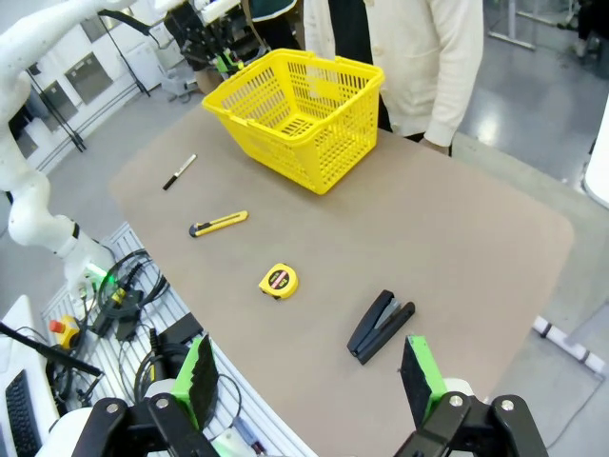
additional distance pixel (481, 98) beyond pixel (437, 314): 1601 mm.
pixel (265, 258)/pixel (253, 366) closer to camera: Pixel (253, 366).
distance from camera to pixel (147, 49): 3530 mm.
camera-to-pixel (36, 148) distance: 3362 mm.
pixel (172, 225) depth: 804 mm.
